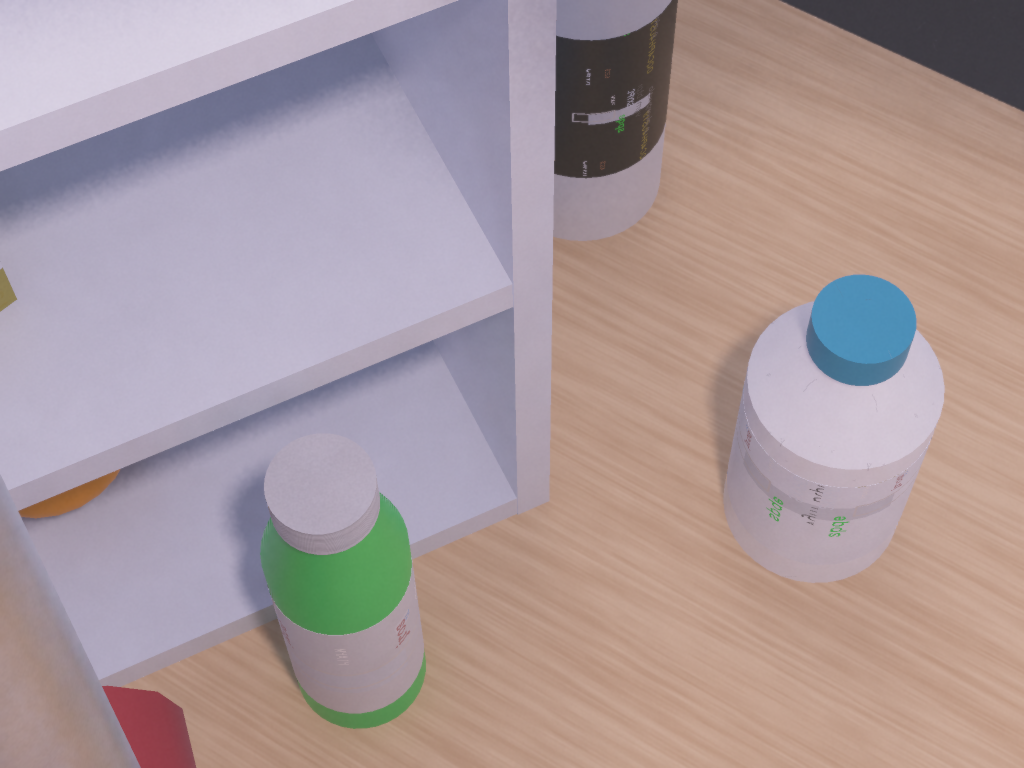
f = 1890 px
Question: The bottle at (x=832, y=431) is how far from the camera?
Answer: Approximately 556 millimeters.

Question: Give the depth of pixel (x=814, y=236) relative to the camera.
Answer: I'd say 702 millimeters.

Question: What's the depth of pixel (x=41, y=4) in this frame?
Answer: The camera is 396 millimeters from pixel (x=41, y=4).

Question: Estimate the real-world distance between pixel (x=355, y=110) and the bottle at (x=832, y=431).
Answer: Estimated: 168 millimeters.

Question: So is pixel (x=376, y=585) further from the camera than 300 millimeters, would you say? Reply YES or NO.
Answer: YES.

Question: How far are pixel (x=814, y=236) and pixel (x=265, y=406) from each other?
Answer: approx 267 millimeters

